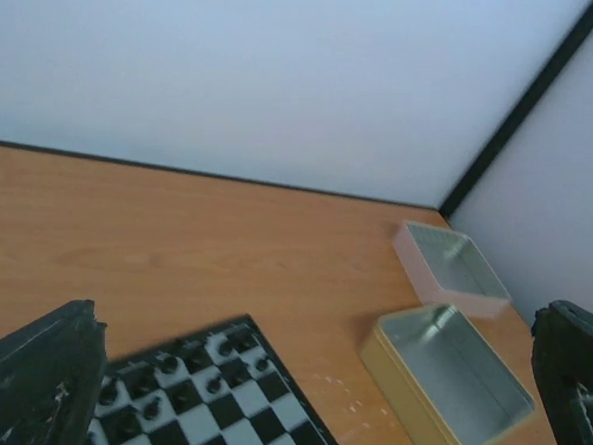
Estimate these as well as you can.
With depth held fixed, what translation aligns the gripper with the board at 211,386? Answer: Left: 0.107 meters, then down: 0.328 meters.
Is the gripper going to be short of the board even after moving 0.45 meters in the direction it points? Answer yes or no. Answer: No.
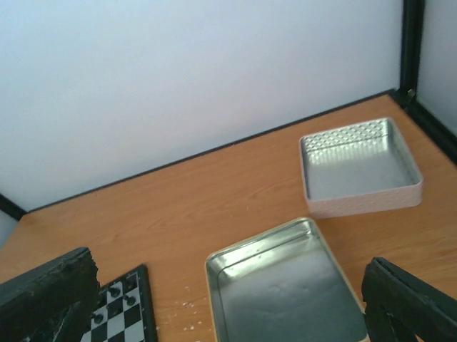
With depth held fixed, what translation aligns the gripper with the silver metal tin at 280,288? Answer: Right: 0.074 meters, then down: 0.281 meters.
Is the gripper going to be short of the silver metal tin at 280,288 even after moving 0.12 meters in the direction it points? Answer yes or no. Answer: Yes.
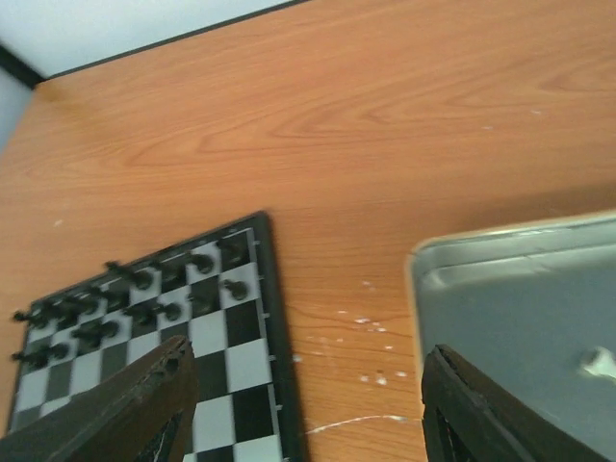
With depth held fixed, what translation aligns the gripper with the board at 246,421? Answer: Left: 0.044 meters, then down: 0.161 meters.
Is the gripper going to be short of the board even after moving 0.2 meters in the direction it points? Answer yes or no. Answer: No.
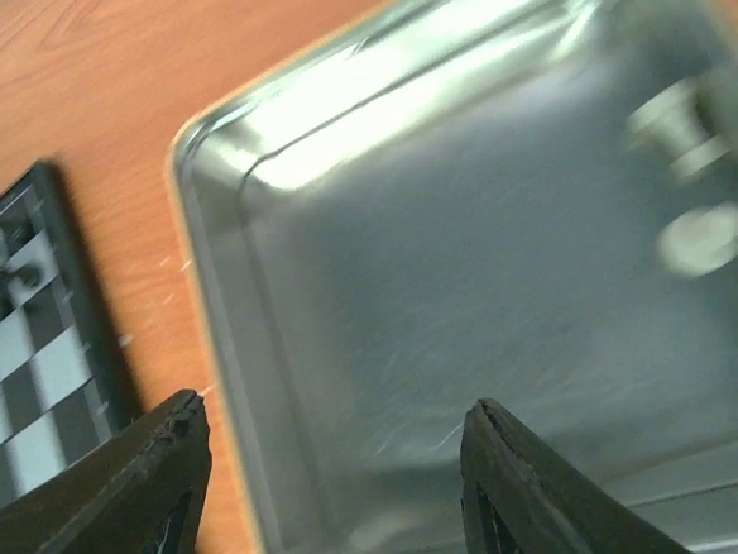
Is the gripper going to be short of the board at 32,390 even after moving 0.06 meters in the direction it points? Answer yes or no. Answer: Yes.
